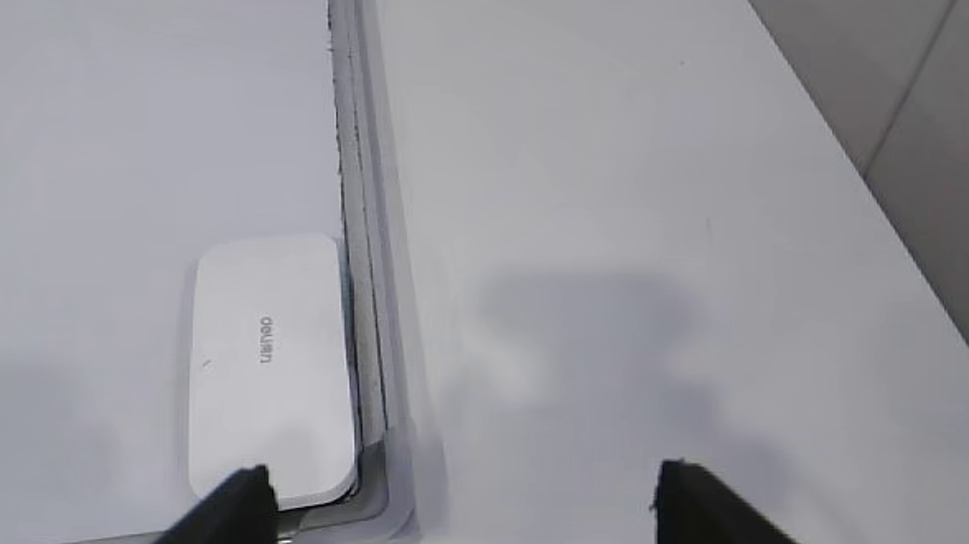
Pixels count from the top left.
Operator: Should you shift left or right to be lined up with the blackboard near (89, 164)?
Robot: left
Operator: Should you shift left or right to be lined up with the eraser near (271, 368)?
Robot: left
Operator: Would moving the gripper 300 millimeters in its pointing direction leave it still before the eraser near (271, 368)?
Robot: no
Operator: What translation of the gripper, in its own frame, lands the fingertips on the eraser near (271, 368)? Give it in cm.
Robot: 7.2 to the left, 6.6 down, 18.8 forward
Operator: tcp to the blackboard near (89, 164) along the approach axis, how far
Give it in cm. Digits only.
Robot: 34.3
